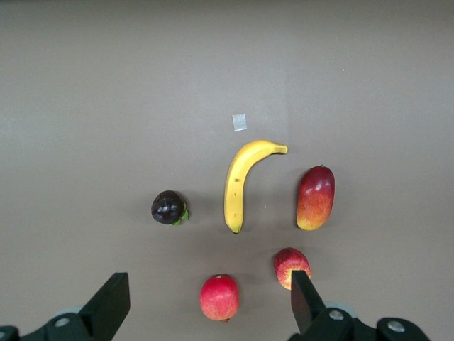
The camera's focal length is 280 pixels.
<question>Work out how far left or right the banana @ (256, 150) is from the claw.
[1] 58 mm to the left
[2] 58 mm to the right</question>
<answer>[2]</answer>
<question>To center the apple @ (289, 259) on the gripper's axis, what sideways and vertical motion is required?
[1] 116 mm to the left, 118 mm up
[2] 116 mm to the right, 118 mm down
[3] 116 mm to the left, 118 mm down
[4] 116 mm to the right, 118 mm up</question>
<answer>[2]</answer>
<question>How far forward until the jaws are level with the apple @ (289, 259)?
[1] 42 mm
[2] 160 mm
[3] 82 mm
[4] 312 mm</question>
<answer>[4]</answer>
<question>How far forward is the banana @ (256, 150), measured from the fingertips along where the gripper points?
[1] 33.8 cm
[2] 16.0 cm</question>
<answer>[1]</answer>
